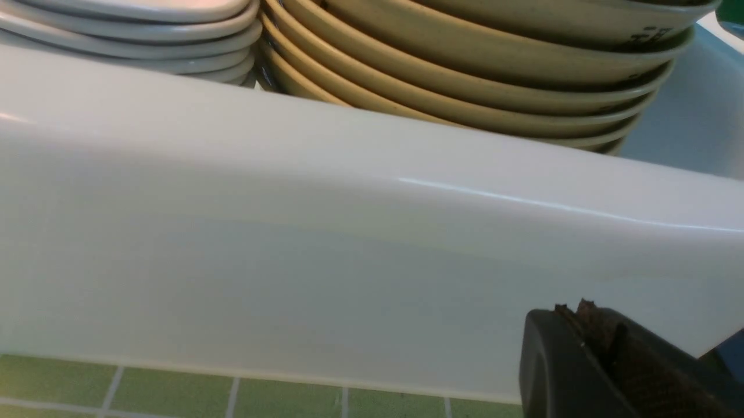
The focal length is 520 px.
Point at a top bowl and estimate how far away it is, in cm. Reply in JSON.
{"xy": [500, 56], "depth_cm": 20.2}
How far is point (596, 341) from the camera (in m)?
0.100
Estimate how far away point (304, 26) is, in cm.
22.6
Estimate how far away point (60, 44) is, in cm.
18.2
